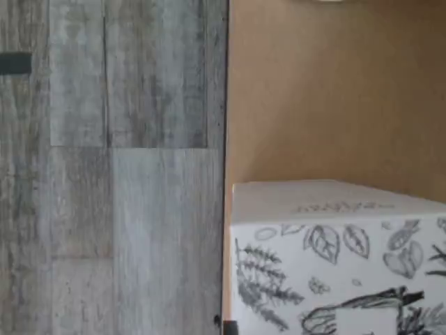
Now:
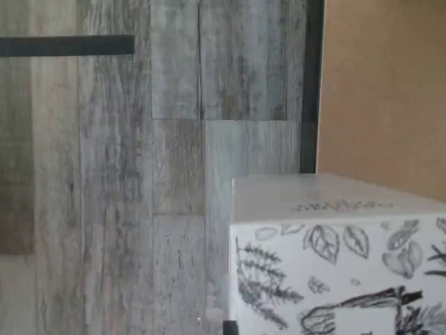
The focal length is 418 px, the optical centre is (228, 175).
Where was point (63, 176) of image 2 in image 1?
out of view
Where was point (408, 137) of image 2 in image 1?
[330, 168]
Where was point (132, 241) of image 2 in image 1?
[28, 290]
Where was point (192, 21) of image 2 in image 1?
[97, 36]
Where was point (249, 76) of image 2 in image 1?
[163, 98]
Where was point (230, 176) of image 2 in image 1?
[142, 212]
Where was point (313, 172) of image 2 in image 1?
hidden
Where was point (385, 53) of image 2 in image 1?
[300, 69]
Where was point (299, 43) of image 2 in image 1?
[219, 61]
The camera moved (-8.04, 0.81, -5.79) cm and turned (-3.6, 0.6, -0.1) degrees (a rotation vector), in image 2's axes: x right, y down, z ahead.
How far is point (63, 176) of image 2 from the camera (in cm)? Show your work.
In image 1: out of view, so can't triangulate
Depth ≈ 42.4 cm
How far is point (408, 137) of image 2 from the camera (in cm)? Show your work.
In image 1: (330, 168)
Lens distortion: small
Corrected for the turn = (330, 168) rotated by (3.6, -0.6, 0.1) degrees = (326, 142)
Disparity in x = 326 - 408 = -82 px
Pixels from centre = 326 - 228 = 98 px
Depth = (focal length × move right - pixels from centre × move ahead) / disparity = (418 × (-8.04) - 98 × (-5.79)) / (-82) = (-3360.72 - (-567.42)) / (-82) = -2793.3 / (-82) = 34.1 cm
